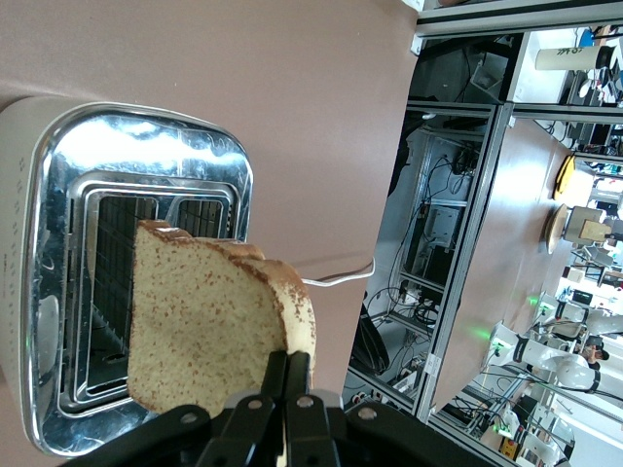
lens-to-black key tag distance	Black key tag not found.
point <159, 394> camera depth	19.1 centimetres.
farther of the brown speckled square bread slice and point <526, 93>	Point <526, 93>.
point <157, 106> depth (from camera)	40.9 centimetres.
